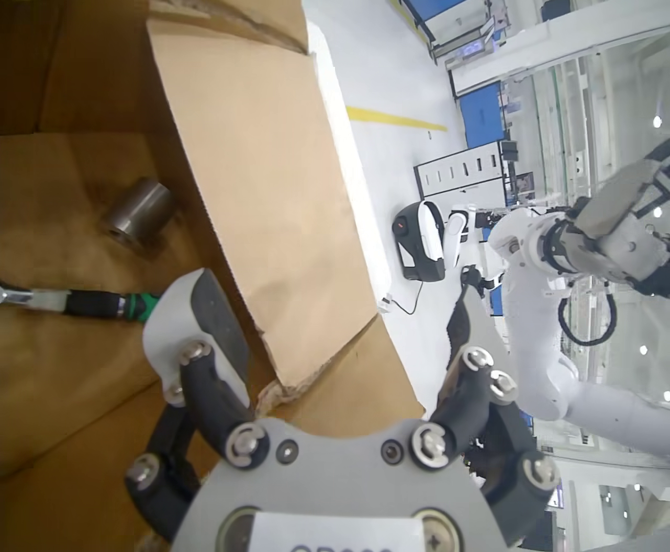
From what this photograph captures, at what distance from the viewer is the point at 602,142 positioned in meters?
5.233

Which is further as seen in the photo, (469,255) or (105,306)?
(469,255)

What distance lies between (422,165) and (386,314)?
1831mm

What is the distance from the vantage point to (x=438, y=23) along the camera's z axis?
360.0cm

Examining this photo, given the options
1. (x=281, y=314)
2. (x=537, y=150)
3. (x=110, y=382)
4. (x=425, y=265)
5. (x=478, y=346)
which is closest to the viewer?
(x=478, y=346)

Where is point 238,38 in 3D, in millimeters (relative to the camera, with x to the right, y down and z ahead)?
(-63, -144, 143)

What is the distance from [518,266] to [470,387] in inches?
13.39

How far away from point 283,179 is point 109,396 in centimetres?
21.8

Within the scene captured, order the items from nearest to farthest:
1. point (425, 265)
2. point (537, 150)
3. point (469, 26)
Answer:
point (425, 265), point (469, 26), point (537, 150)

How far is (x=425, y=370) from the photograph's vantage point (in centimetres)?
261.7

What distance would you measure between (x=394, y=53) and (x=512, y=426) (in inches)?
149.81

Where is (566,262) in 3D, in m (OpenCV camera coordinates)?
(0.238, -0.014, 0.256)

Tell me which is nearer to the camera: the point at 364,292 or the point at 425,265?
the point at 364,292

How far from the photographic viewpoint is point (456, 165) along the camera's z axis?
2630 millimetres

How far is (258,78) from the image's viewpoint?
153 mm

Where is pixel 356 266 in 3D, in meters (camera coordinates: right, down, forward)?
(0.013, -0.008, 0.218)

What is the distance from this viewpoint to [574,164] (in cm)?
572.0

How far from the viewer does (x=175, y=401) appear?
80 millimetres

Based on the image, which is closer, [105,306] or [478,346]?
[478,346]

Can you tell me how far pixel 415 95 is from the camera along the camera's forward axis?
3.215m

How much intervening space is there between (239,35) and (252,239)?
0.124 m

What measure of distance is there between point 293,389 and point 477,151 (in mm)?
3048

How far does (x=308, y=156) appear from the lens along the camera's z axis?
18.3 centimetres
